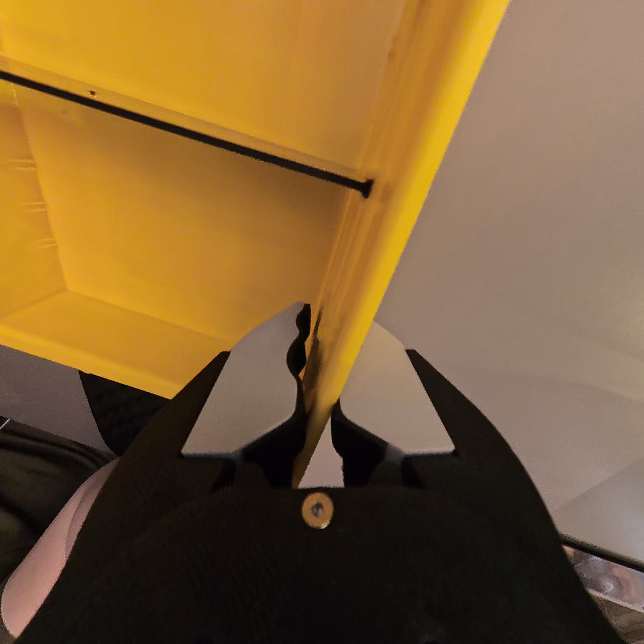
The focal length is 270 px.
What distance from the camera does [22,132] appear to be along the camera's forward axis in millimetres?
151

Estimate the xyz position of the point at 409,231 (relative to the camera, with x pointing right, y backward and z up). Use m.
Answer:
(0.019, -0.060, 0.020)

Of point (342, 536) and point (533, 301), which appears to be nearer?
point (342, 536)

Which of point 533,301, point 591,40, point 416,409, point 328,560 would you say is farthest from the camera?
point 533,301

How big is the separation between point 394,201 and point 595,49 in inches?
4.88

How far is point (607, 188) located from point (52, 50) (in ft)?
0.888

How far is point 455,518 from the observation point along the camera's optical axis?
0.161 ft

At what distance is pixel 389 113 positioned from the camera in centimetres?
9.0

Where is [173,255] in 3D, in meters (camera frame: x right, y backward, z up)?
(-0.096, -0.174, 0.043)

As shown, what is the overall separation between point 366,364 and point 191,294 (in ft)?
0.476

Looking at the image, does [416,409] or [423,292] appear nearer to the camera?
[416,409]

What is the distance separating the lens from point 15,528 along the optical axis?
33.2 cm

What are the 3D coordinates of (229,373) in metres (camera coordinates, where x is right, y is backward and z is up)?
(-0.030, -0.087, -0.017)

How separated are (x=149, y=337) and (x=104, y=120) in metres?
0.126

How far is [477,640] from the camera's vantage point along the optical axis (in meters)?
0.037

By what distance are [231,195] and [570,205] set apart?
0.551ft

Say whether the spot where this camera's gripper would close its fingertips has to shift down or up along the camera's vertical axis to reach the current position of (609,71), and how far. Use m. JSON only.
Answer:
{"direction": "up", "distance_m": 0.089}

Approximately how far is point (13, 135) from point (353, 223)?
19.8cm

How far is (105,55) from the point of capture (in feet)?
0.422

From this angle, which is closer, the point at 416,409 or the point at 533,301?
the point at 416,409

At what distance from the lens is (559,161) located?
4.70 inches

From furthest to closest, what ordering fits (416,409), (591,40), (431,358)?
(431,358)
(591,40)
(416,409)

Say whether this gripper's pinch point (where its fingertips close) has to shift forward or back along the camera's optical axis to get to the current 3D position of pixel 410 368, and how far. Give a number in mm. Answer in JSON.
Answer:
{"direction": "back", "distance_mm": 56}

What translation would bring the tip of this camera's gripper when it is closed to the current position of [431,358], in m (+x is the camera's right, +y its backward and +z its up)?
(0.075, -0.036, -0.031)

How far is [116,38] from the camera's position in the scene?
0.124 m

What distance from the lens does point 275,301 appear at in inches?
6.96

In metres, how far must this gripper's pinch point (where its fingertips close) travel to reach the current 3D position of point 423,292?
0.064
